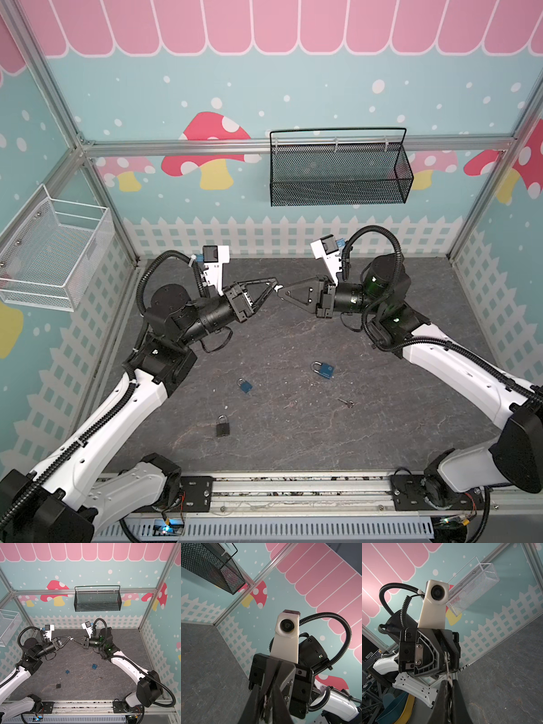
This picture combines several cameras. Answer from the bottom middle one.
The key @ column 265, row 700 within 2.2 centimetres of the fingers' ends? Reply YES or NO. YES.
